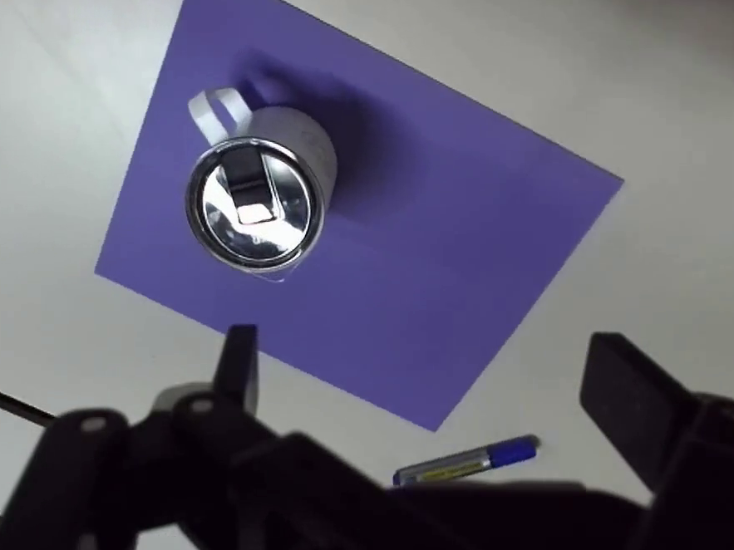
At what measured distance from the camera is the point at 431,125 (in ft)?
1.447

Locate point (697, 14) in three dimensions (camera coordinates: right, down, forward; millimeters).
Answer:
(207, -164, 407)

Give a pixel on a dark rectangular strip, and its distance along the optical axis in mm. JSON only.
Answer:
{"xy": [244, 172], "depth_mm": 360}

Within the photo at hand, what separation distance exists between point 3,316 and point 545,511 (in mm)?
569

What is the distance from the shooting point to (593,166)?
1.484ft

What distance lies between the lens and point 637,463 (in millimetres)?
141

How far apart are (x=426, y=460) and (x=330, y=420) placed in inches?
3.87

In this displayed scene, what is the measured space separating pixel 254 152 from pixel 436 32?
155mm

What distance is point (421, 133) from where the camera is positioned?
1.453ft

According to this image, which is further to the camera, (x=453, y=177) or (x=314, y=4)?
(x=453, y=177)

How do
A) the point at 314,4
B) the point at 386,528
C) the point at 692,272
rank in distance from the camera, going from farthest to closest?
the point at 692,272 > the point at 314,4 > the point at 386,528

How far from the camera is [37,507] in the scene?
8.3 cm

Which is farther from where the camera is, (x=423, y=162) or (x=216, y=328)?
(x=216, y=328)

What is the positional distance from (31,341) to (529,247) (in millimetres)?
449

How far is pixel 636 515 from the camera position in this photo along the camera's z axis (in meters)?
0.093

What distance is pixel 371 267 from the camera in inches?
19.31

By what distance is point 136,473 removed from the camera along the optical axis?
0.106 m

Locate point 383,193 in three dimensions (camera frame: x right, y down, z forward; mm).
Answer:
(12, -62, 464)
